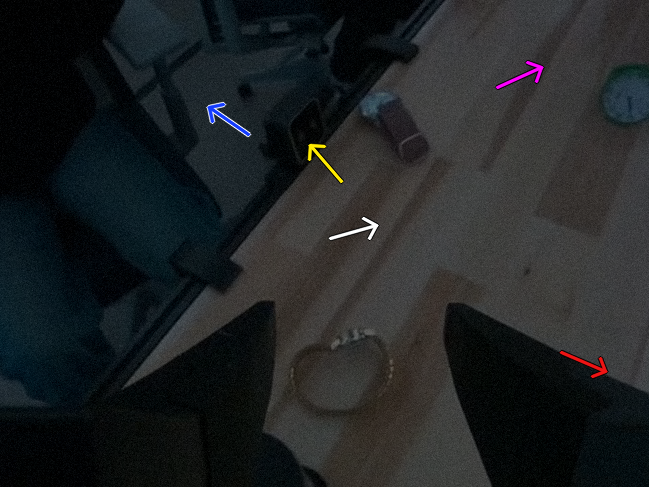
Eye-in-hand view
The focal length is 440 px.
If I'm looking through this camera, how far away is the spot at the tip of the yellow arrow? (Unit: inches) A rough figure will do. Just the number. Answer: 15
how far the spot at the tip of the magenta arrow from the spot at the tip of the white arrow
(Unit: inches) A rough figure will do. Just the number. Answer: 10
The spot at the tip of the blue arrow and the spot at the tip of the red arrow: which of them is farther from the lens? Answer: spot at the tip of the blue arrow
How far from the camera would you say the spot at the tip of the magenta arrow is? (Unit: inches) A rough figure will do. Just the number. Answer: 17
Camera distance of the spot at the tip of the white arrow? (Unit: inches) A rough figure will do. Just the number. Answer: 14
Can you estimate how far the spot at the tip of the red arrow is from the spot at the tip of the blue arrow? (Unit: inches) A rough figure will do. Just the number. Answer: 61
